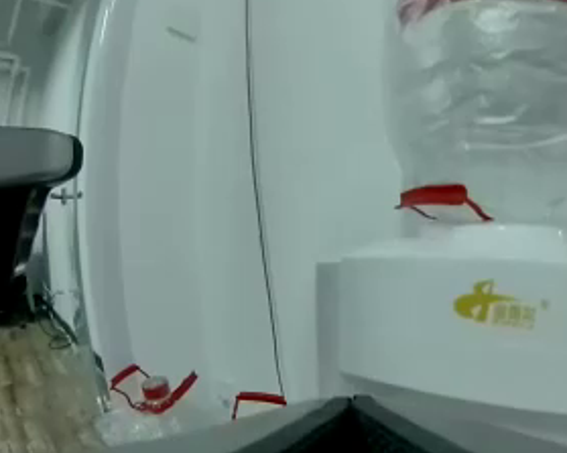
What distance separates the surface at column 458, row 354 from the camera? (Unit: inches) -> 7.0
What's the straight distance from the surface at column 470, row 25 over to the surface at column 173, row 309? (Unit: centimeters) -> 90.9
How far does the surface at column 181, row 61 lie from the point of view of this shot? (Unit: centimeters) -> 86.5
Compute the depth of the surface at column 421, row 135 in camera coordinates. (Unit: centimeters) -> 28.0
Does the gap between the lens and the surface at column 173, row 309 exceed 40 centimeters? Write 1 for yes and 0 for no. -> 1
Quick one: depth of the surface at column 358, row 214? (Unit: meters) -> 0.537
